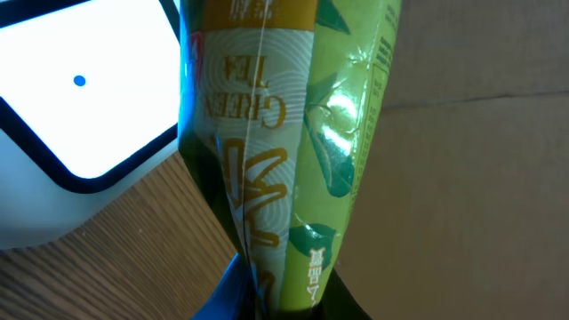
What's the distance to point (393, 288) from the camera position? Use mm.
Approximately 342 millimeters.
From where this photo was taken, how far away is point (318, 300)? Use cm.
It's 6 centimeters away.
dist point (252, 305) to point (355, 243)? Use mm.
About 259 millimeters.
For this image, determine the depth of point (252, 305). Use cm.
It's about 7 centimeters away.
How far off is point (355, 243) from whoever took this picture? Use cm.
The depth is 31 centimeters.
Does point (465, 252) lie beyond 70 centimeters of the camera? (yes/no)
No
